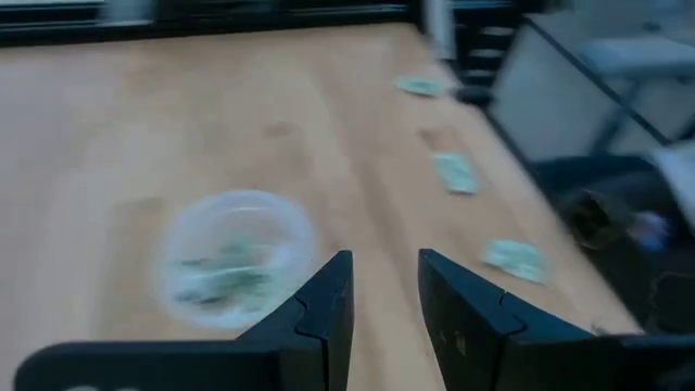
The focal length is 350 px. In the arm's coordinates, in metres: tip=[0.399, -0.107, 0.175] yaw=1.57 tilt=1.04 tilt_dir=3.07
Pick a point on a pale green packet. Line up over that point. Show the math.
Pale green packet: pixel (513, 255)
Spot straight below the gripper: (339, 386)
Error right in the image ~ 0.159 m
Error up in the image ~ 0.110 m
Image right, in the arm's axes = (cos(yaw), sin(yaw)) = (cos(1.57), sin(1.57)) = (0.001, 1.000)
Image up, in the arm's axes = (-sin(yaw), cos(yaw)) = (-1.000, 0.001)
Move = error right * image right + error up * image up = 0.159 * (0.001, 1.000) + 0.110 * (-1.000, 0.001) = (-0.110, 0.159) m
Target = tip + move = (0.399, -0.107) + (-0.110, 0.159) = (0.289, 0.052) m
Length of the move = sqrt((-0.110)**2 + 0.159**2) = 0.193 m
Lined up already (within 0.02 m)? 0.193 >= 0.02, so no
